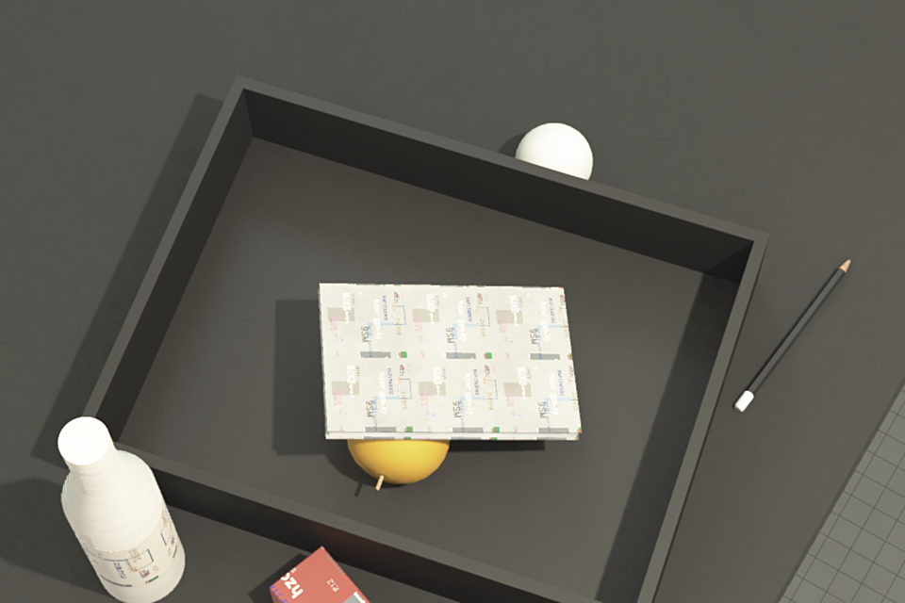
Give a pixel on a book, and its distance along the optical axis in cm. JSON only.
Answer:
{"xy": [447, 363], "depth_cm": 145.1}

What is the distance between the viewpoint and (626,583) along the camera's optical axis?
4.781 ft

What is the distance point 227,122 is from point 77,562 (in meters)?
0.329

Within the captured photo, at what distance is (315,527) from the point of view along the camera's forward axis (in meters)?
1.415

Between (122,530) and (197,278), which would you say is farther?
(197,278)

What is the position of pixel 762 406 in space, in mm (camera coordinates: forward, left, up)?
(1514, -219, -74)

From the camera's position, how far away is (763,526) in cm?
147.6

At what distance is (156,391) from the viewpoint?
152.3 centimetres

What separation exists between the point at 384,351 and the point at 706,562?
0.867 feet

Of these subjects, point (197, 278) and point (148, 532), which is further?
point (197, 278)

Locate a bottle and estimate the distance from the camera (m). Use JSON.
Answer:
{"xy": [119, 515], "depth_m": 1.321}

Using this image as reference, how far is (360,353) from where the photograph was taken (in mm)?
1444

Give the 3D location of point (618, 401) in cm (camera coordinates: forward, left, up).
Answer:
(151.4, -11.8, -7.1)

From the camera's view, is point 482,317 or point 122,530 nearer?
point 122,530

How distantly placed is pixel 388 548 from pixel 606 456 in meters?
0.185

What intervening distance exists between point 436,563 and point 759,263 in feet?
1.014

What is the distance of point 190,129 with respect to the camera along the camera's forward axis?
63.63 inches

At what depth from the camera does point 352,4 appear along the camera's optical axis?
166.1 cm

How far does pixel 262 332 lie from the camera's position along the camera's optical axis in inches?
60.66
